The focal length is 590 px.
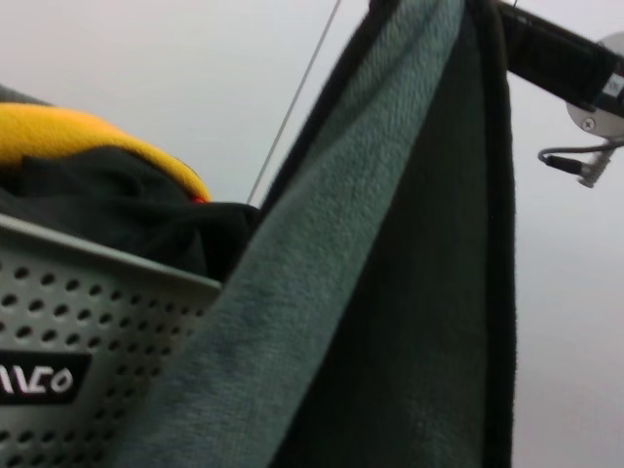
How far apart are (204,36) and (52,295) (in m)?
0.418

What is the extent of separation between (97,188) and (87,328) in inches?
5.12

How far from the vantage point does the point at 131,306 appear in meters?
0.244

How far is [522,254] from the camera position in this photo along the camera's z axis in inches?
32.58

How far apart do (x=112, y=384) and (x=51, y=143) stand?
18.4 centimetres

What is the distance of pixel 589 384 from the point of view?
77.5 cm

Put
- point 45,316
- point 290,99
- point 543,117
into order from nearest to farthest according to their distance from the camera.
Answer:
point 45,316 < point 290,99 < point 543,117

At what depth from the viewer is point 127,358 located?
0.255 meters

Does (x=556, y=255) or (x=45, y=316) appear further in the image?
(x=556, y=255)

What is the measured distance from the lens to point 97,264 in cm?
22.0

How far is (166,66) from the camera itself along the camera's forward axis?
558 mm

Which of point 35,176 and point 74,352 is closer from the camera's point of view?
point 74,352

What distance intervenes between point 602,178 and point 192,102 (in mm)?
561

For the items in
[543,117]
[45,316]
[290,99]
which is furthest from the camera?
[543,117]

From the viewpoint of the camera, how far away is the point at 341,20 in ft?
2.208

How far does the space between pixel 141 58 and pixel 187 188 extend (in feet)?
0.566

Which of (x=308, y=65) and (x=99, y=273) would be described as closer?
(x=99, y=273)

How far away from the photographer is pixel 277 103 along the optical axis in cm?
64.3

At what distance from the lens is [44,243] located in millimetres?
198

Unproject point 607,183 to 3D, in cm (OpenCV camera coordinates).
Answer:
(40.6, -7.1, 80.7)

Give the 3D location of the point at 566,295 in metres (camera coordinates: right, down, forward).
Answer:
(0.349, 0.079, 0.801)

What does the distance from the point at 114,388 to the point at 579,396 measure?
69.3 centimetres

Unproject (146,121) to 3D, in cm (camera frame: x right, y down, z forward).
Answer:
(-14.9, -10.8, 55.8)
